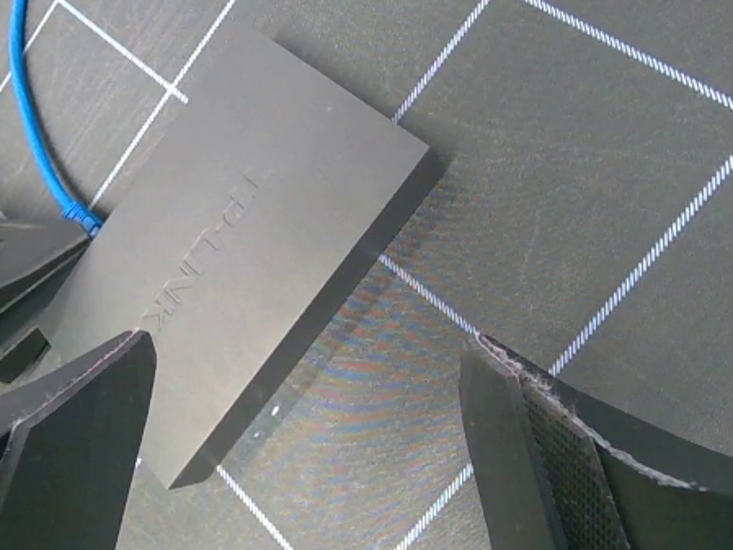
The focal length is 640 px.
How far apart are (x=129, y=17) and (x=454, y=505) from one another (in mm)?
270

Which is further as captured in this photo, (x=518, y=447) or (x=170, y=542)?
(x=170, y=542)

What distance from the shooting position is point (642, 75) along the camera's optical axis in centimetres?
22.2

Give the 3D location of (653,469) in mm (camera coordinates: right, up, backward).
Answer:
(33, -22, -76)

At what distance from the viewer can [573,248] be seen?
8.73 inches

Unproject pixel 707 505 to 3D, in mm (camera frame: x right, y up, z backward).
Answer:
(31, -21, -60)

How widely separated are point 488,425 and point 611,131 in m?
0.134

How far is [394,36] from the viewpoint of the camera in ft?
0.841

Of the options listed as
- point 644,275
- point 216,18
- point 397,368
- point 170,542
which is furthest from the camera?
point 216,18

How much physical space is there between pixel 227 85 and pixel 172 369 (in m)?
0.114

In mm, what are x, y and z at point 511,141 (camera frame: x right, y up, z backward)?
(52, 48, -234)

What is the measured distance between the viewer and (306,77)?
9.35 inches

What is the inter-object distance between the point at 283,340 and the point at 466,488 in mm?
81

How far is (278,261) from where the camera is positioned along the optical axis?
23.0cm

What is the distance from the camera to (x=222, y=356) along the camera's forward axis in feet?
0.765

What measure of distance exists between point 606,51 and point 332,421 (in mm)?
165

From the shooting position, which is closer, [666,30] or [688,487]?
[688,487]

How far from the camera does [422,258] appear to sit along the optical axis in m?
0.239

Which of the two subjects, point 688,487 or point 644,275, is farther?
point 644,275

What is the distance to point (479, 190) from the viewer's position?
0.773 feet

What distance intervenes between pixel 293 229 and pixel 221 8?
5.04 inches

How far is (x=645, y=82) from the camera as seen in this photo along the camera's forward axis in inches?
8.72

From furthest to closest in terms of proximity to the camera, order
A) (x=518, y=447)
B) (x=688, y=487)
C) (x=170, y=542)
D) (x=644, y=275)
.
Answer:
(x=170, y=542)
(x=644, y=275)
(x=518, y=447)
(x=688, y=487)
